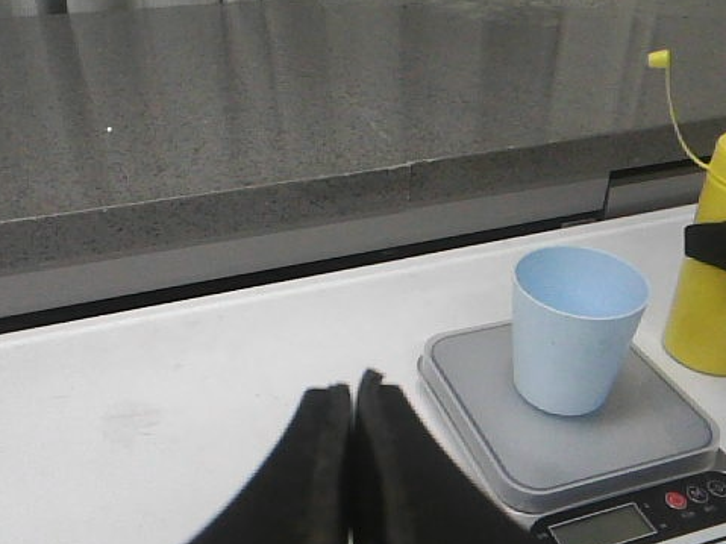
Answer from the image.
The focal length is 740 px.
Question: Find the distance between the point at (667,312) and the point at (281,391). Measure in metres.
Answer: ~0.316 m

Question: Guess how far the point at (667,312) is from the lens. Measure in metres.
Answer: ~0.604 m

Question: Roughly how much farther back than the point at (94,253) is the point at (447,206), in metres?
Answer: ~0.106 m

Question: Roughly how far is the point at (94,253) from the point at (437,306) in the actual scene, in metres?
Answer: ~0.273 m

